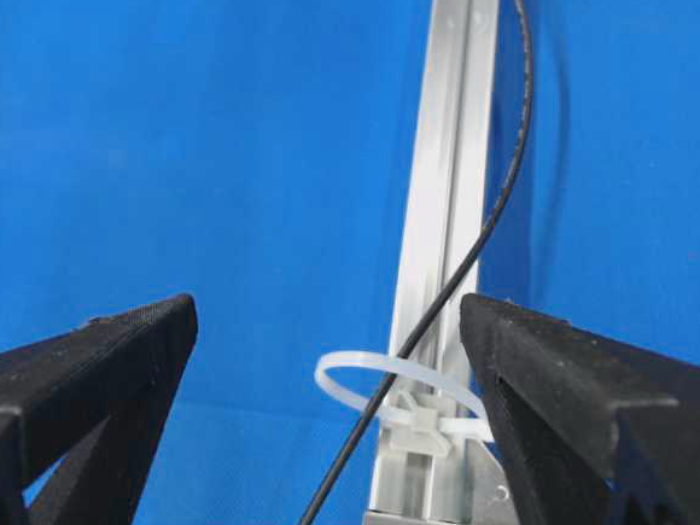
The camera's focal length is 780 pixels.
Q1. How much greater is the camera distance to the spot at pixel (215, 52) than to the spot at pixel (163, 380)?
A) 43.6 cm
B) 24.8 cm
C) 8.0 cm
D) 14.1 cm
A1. B)

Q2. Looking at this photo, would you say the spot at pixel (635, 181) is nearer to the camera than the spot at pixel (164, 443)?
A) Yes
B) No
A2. B)

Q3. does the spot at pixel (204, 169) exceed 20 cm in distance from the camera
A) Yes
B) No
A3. A)

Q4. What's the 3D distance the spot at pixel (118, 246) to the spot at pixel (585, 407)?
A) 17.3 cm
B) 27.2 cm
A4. B)

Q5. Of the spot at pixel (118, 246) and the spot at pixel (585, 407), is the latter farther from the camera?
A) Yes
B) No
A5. B)

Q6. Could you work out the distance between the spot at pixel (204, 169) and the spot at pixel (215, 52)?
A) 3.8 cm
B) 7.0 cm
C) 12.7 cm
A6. B)

